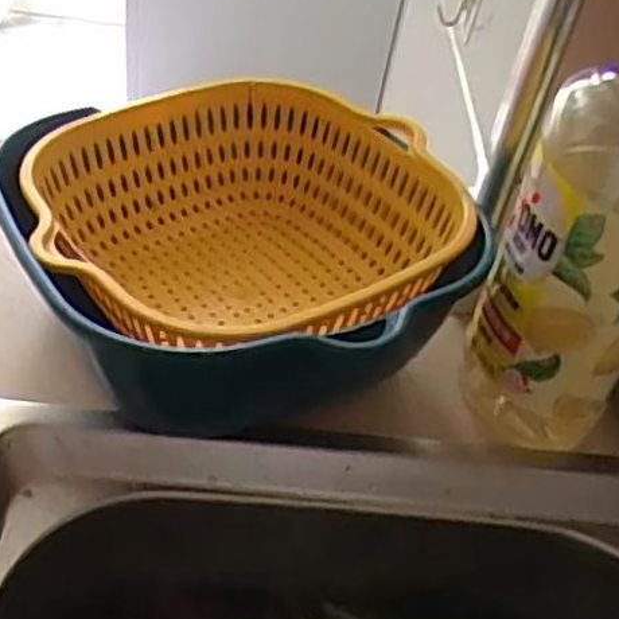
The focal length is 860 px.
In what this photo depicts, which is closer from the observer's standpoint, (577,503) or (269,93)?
(577,503)

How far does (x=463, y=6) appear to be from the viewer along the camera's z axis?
2.170 feet

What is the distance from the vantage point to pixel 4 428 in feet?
1.475

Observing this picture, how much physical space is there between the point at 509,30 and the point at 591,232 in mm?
339

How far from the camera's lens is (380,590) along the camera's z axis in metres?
0.514

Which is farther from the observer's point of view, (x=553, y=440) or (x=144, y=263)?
(x=144, y=263)

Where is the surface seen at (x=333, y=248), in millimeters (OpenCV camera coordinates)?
(16, -41, 594)

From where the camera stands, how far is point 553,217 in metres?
0.429

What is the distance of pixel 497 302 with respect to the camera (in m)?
0.480

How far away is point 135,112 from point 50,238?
0.155m

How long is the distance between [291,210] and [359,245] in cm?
6.3

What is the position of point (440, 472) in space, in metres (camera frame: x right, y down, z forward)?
(0.073, 0.091, 0.483)

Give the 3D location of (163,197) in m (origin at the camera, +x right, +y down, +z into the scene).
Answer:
(-0.100, -0.076, 0.589)

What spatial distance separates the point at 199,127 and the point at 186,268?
0.328 feet

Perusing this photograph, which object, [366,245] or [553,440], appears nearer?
[553,440]

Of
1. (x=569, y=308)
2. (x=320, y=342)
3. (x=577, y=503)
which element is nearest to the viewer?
(x=320, y=342)

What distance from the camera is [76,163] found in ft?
1.757

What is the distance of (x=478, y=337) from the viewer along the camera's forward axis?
19.93 inches

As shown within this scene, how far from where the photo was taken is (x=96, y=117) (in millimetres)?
542

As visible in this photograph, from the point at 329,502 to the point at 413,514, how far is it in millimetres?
48

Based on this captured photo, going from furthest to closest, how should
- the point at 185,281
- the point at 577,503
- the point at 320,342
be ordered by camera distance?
the point at 185,281
the point at 577,503
the point at 320,342

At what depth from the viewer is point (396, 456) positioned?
0.481 metres

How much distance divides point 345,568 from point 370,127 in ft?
0.929
